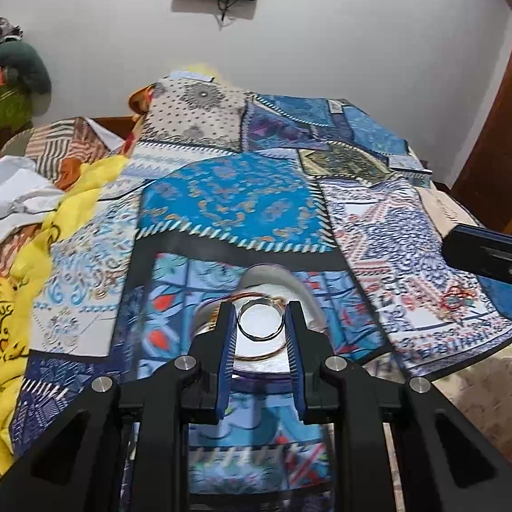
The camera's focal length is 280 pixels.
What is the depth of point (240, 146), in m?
0.577
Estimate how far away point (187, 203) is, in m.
0.288
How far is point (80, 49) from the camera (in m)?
0.951
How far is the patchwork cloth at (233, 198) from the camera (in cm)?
33.9
